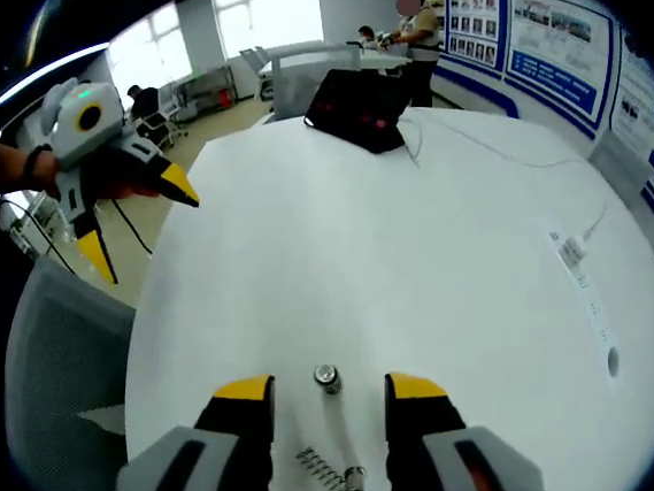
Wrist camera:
[request] I'd like the distance from the camera to the point at (504, 125). [cm]
[reply] 49.1 centimetres
[request] I'd like the distance from the camera to the point at (228, 153). [cm]
[reply] 46.0 centimetres
[request] I'd like the distance from the camera to the point at (316, 138). [cm]
[reply] 44.3 centimetres
